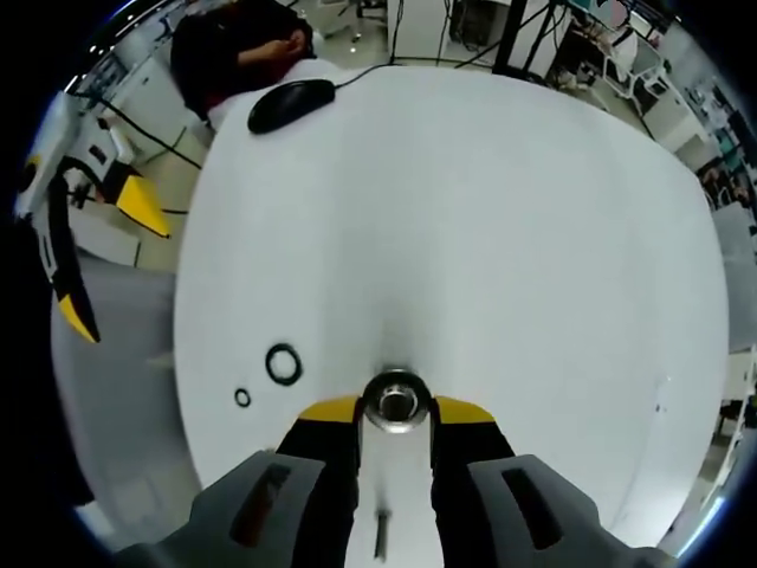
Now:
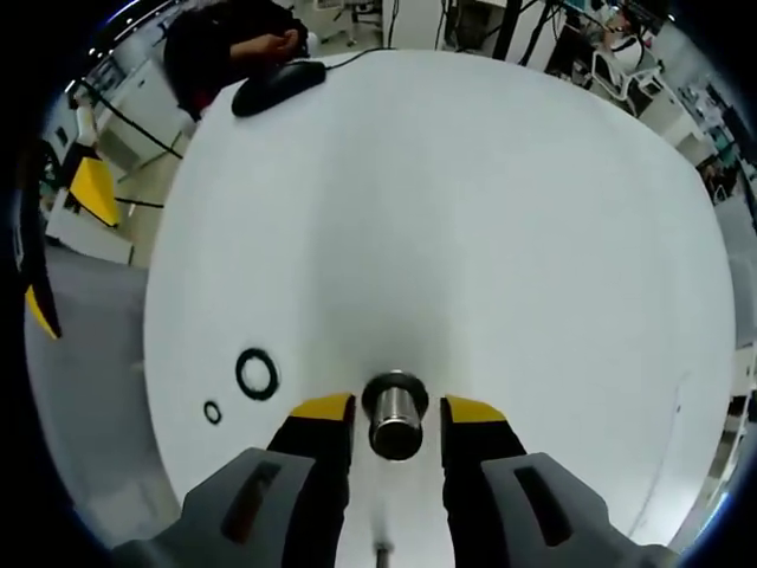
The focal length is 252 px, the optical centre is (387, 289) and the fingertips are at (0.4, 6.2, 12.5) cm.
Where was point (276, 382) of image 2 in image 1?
[300, 370]
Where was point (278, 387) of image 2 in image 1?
[302, 374]
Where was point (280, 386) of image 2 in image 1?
[304, 373]
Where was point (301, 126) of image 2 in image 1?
[314, 146]
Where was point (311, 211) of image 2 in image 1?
[326, 228]
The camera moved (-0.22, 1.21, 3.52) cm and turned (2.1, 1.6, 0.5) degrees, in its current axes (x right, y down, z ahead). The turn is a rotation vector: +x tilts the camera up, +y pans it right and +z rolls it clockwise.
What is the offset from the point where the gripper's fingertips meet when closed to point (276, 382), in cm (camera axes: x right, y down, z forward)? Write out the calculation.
Same point in image 1: (300, 370)
Lens distortion: too large to triangulate
Depth by eye ~ 14.0 cm
Right of the camera ~ -7.0 cm
Down from the camera ~ 5.9 cm
From the fingertips = (right, down, depth) - fingertips = (-7.0, 5.9, 14.0) - (0.4, 6.2, 12.5) = (-7.4, -0.3, 1.5) cm
Would the fingertips close on that exact spot? no
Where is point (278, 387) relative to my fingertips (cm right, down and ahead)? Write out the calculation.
Same point in image 1: (302, 374)
Lens distortion: too large to triangulate
Depth by eye ~ 14.0 cm
Right of the camera ~ -6.9 cm
Down from the camera ~ 6.2 cm
From the fingertips = (right, down, depth) - fingertips = (-6.9, 6.2, 14.0) - (0.4, 6.2, 12.5) = (-7.3, 0.0, 1.5) cm
Would the fingertips close on that exact spot? no
